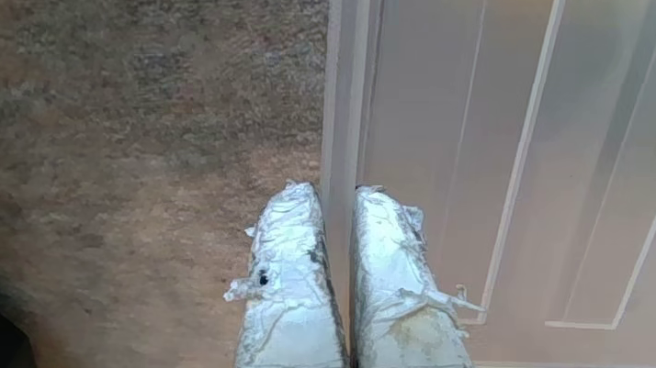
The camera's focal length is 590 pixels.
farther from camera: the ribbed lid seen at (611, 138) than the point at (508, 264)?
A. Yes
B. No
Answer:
B
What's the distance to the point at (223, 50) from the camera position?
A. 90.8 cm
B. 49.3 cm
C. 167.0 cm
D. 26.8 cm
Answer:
D
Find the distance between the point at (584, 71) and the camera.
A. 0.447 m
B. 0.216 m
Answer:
B
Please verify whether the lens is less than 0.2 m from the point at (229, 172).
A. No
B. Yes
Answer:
A
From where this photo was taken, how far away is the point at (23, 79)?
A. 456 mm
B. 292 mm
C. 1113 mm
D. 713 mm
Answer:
B
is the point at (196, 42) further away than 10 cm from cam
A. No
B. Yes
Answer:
B
